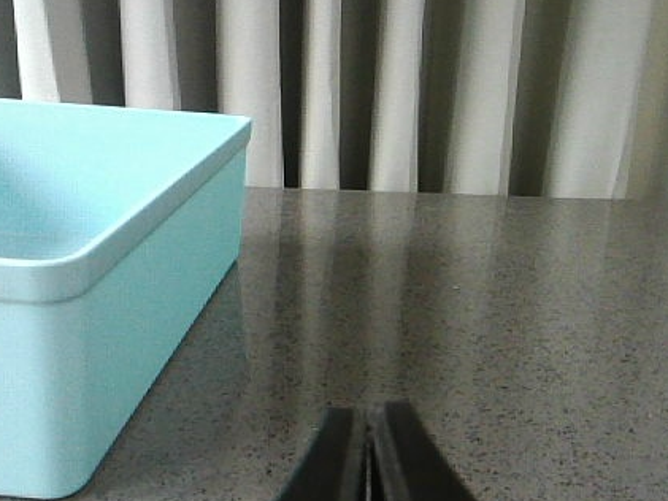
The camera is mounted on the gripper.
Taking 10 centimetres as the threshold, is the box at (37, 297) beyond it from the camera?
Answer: Yes.
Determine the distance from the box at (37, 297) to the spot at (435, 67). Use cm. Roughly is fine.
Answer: 56 centimetres.
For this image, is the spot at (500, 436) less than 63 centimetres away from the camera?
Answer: Yes.
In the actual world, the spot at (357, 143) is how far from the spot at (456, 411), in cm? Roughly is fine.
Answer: 45 centimetres.
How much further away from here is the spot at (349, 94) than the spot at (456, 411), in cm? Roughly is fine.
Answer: 39 centimetres.
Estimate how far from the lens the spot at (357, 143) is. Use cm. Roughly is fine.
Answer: 79 centimetres.
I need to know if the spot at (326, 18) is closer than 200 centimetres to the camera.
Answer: Yes.
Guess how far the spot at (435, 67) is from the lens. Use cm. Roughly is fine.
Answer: 76 centimetres.
